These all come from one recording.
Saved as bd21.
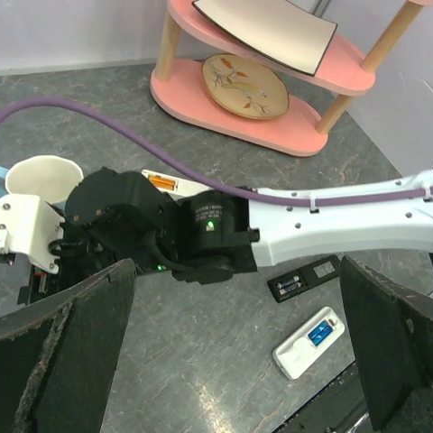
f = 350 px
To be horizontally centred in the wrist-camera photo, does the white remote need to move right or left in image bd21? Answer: left
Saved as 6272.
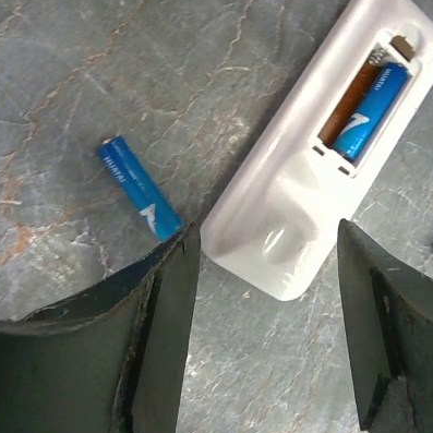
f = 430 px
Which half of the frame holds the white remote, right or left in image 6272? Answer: right
